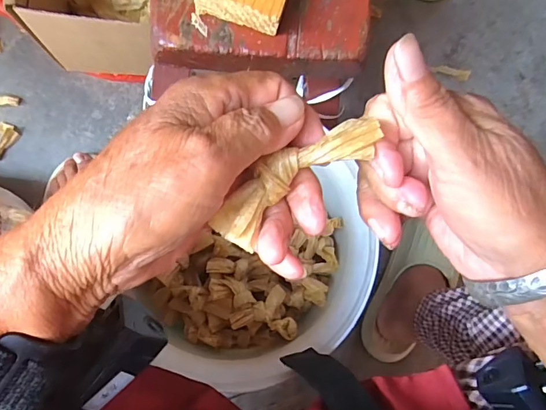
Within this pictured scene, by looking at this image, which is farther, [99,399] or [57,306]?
[99,399]

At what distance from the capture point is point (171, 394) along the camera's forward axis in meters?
0.303

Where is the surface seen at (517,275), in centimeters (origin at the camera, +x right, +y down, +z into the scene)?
(10.2, 3.0, 17.7)

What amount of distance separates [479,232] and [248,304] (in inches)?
11.91

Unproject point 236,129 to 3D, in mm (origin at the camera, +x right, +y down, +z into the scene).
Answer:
(-14, -29, 163)

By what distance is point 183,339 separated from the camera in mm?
461

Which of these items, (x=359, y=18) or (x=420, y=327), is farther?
(x=420, y=327)

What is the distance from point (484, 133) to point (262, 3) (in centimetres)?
11.7

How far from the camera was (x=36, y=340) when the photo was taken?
154mm

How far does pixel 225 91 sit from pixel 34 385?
0.437 feet

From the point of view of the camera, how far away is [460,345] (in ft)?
1.380

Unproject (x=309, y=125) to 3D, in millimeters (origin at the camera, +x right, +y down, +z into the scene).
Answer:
(17, -37, 197)

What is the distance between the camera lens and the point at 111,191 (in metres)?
0.147

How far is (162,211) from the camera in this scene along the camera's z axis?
0.147m

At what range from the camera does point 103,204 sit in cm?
14.6

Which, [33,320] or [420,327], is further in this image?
[420,327]

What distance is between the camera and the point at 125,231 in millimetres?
145

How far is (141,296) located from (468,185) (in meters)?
0.398

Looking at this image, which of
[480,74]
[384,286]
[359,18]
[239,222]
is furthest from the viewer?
[480,74]

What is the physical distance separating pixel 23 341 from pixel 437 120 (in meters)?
0.180

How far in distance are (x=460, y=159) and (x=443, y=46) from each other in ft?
2.056

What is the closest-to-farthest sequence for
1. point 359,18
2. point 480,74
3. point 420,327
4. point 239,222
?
point 239,222 → point 359,18 → point 420,327 → point 480,74

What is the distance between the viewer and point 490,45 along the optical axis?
0.712m
